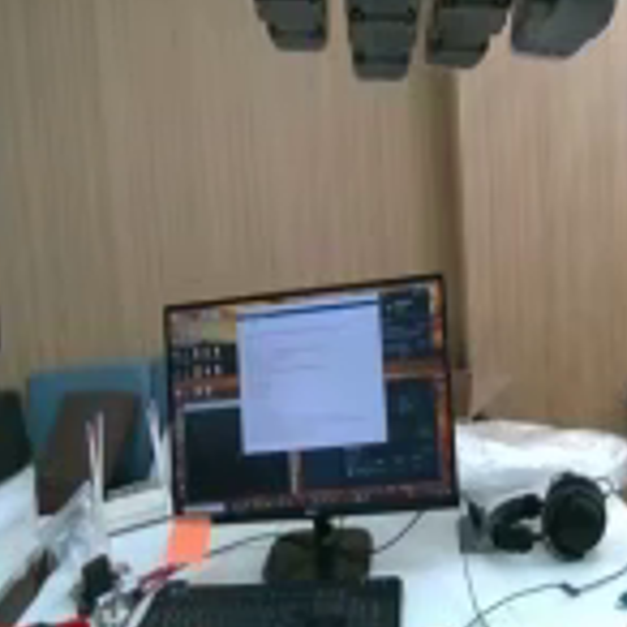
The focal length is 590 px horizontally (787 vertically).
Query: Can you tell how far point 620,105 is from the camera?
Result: Somewhere near 2.56m.
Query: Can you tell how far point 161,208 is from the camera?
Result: Somewhere near 2.86m.
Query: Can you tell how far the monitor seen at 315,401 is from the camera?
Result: Somewhere near 1.10m.
